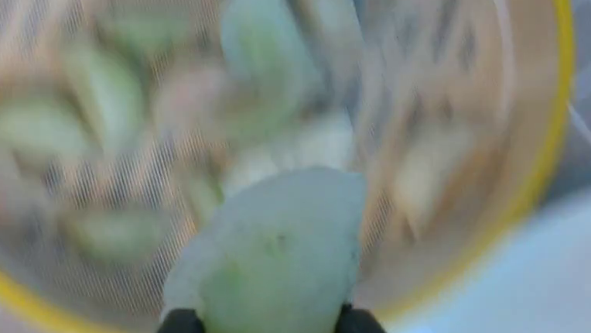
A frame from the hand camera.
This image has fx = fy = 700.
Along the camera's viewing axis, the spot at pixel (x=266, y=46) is 27.7 cm out.
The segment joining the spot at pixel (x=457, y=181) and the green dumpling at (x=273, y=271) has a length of 19.2 cm.
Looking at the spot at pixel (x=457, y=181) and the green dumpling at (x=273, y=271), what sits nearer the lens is the green dumpling at (x=273, y=271).
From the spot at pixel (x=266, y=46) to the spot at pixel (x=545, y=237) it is 15.8 cm.
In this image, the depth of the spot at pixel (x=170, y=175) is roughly 27.3 cm.
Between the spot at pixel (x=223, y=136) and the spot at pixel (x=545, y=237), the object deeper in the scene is the spot at pixel (x=545, y=237).
